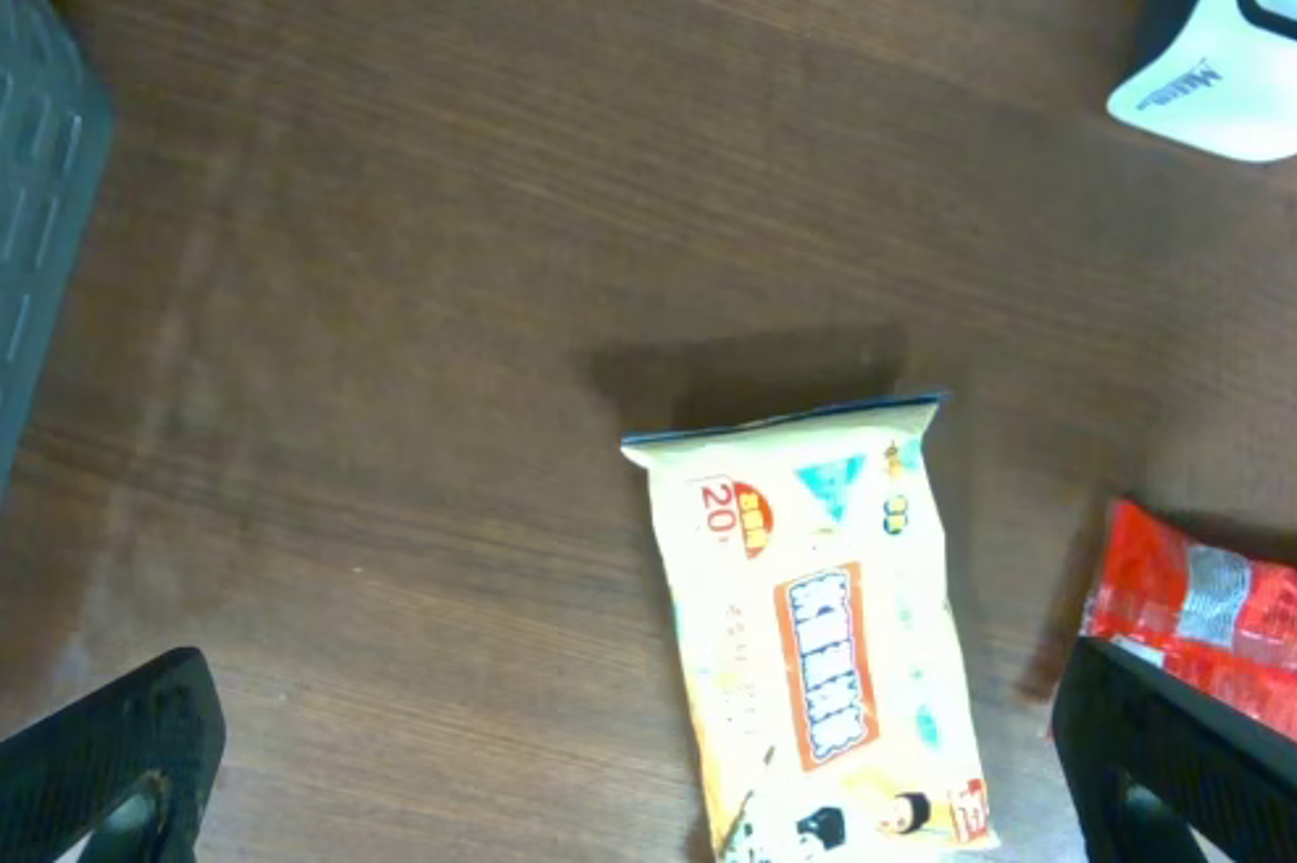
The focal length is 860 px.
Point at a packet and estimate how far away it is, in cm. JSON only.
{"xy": [795, 519], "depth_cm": 34.2}
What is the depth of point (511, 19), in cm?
36.6
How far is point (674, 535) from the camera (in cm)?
34.4
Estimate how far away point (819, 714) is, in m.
0.350
